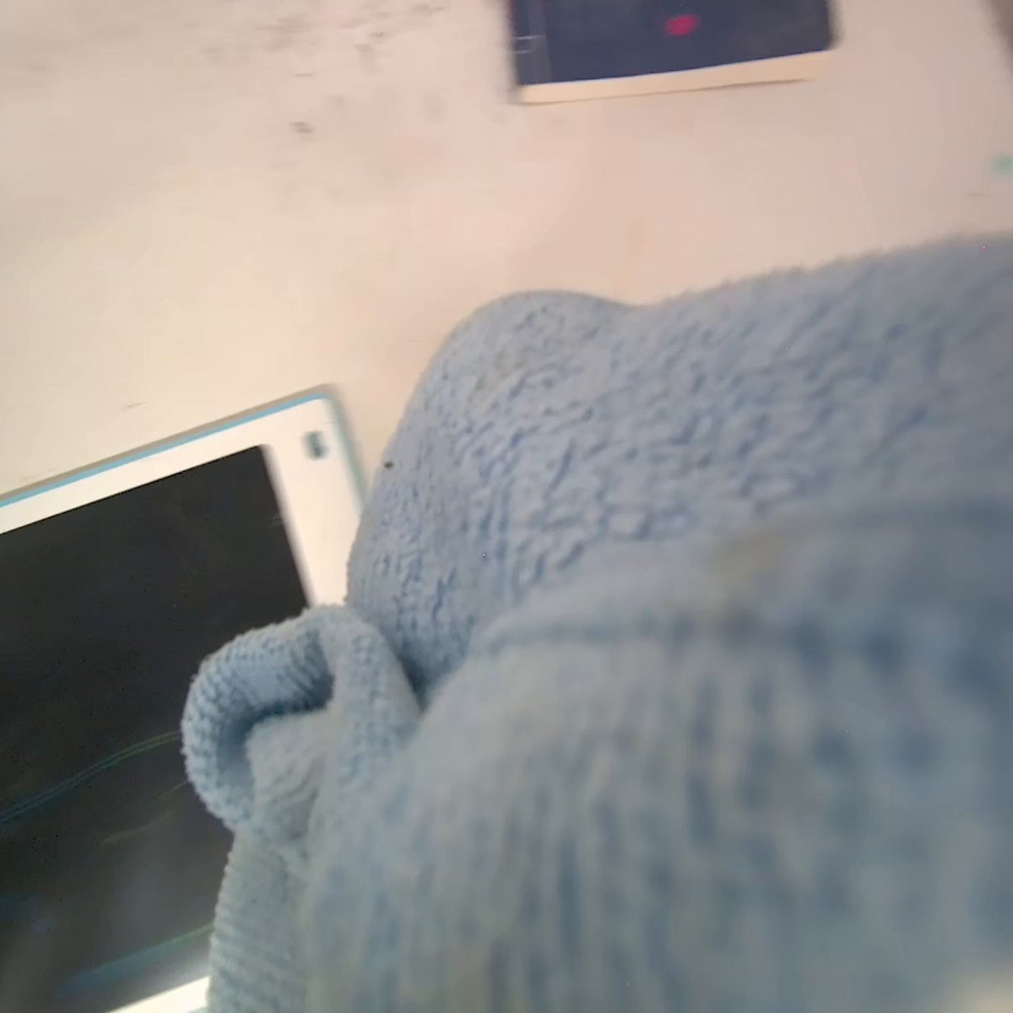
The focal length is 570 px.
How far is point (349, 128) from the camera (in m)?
0.234
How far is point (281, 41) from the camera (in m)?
0.236
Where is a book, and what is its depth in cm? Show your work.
Pixel: (588, 47)
Endpoints: (512, 51), (831, 51)
Span in pixels = 831 − 512 = 319 px
Real span ≈ 13.5 cm
Depth = focal length × real span ÷ span in pixels = 570 × 13.5 ÷ 319 = 24.1 cm
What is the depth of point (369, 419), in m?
0.225
